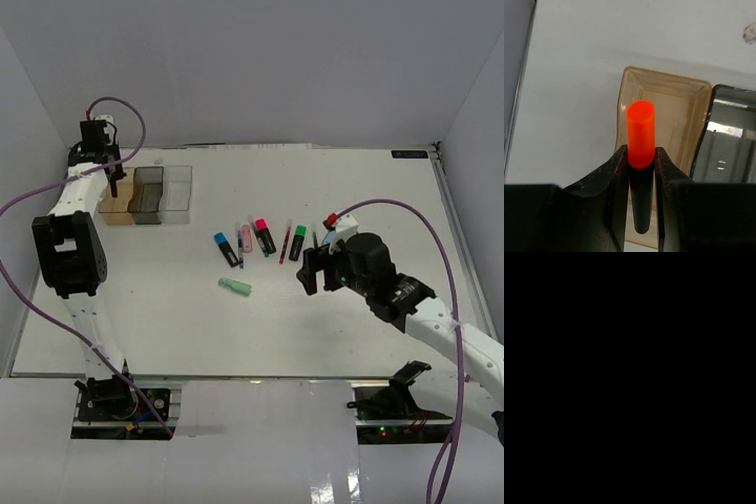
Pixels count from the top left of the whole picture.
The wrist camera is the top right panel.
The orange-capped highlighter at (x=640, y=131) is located 46 mm from the end effector's fingertips.
